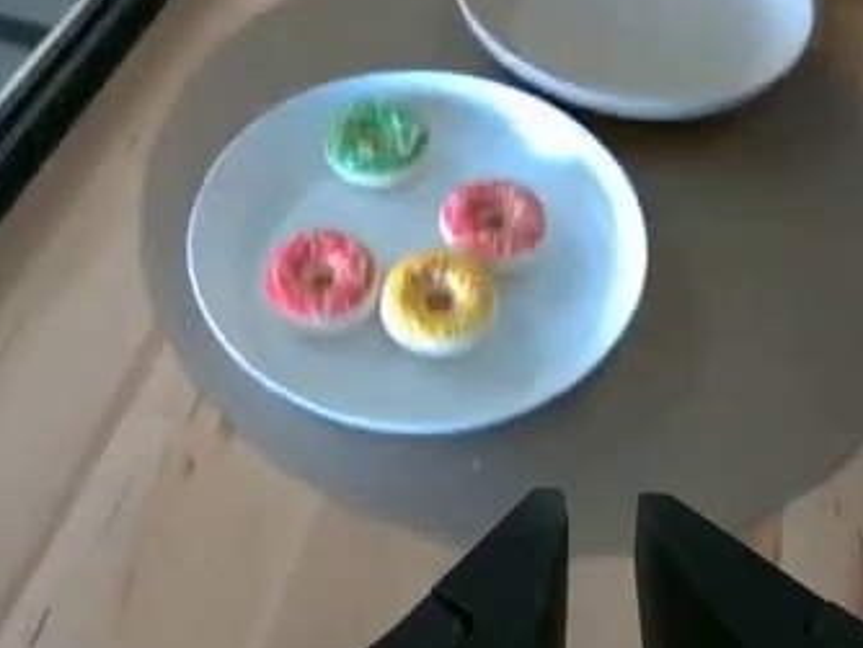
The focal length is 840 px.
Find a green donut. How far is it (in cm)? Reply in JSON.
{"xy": [375, 140], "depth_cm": 40.1}
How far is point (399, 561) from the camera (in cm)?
32.6
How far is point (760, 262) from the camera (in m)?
0.42
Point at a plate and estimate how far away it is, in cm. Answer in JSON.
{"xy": [383, 391], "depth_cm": 35.4}
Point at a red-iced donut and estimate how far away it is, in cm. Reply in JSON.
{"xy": [319, 269], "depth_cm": 36.2}
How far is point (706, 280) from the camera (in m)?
0.41
